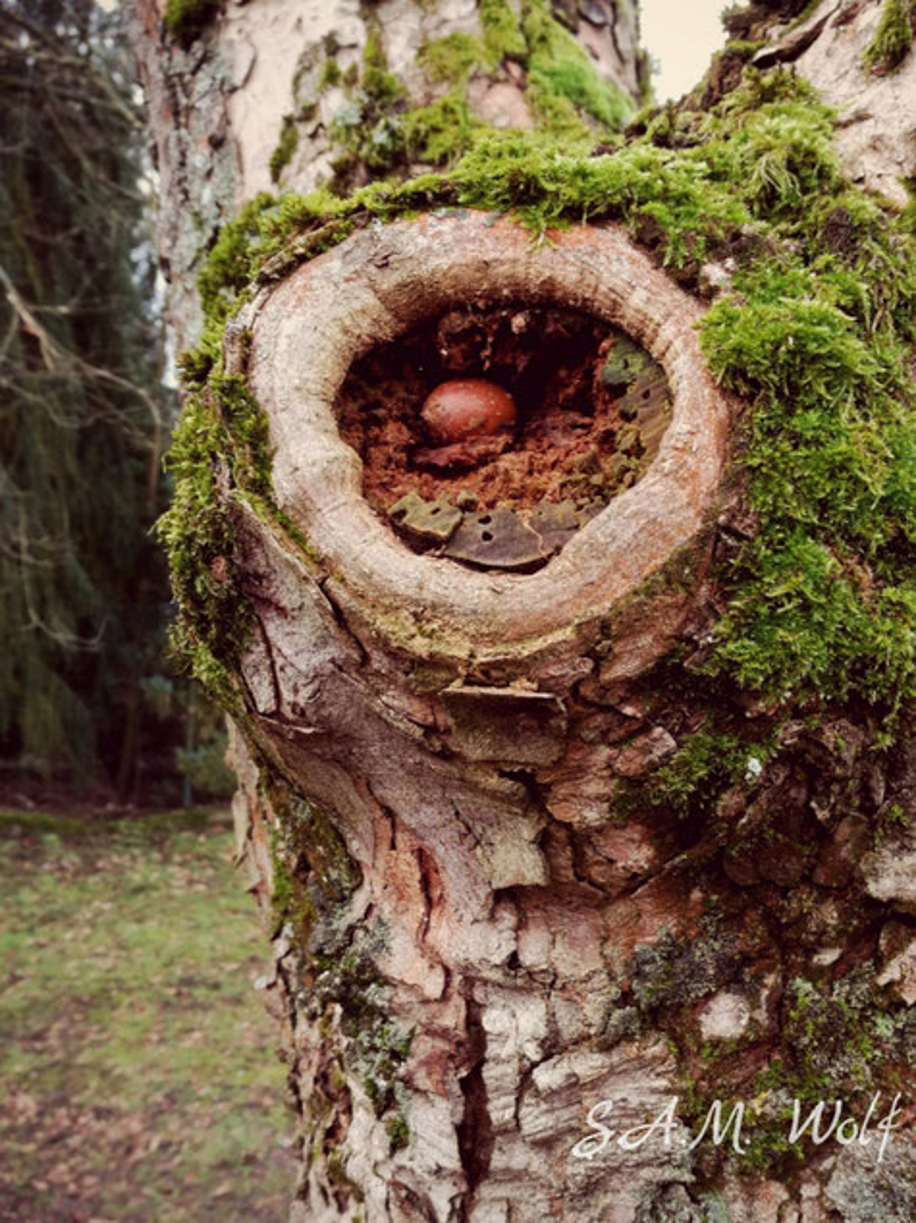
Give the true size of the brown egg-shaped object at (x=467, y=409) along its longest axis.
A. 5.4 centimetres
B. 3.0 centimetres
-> B
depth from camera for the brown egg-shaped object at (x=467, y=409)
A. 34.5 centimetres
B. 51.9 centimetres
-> A
